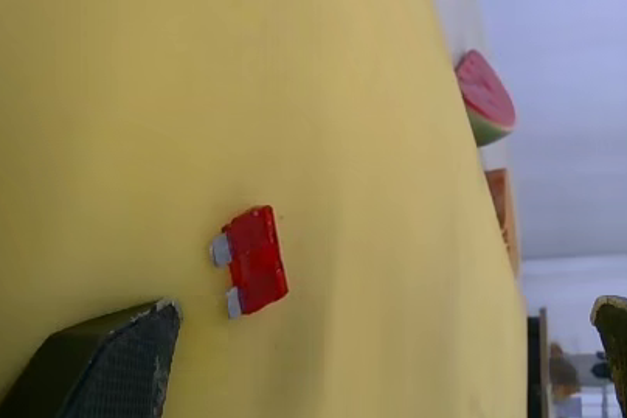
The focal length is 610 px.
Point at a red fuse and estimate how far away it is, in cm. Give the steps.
Pixel: (245, 246)
Edge pixels: (237, 217), (262, 307)
Span in the image = sqrt((262 - 237)**2 + (307 - 217)**2) = 93 px
Physical span ~ 1.8 cm
Distance = focal length * physical span / span in the image = 610 * 1.8 / 93 = 11.8 cm
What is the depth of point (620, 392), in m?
0.093
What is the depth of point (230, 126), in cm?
12.2
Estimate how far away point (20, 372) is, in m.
0.071
